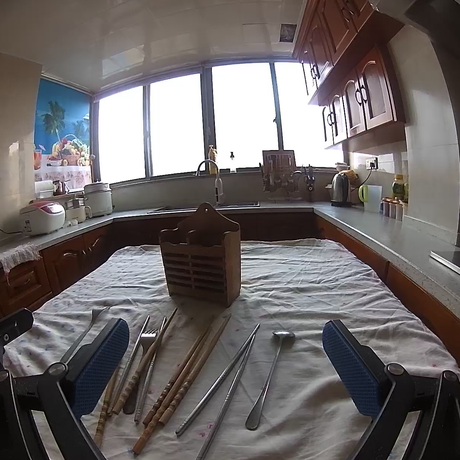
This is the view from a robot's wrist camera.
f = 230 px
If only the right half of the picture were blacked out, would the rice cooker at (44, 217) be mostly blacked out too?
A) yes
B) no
B) no

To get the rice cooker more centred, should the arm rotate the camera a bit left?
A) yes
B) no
A) yes

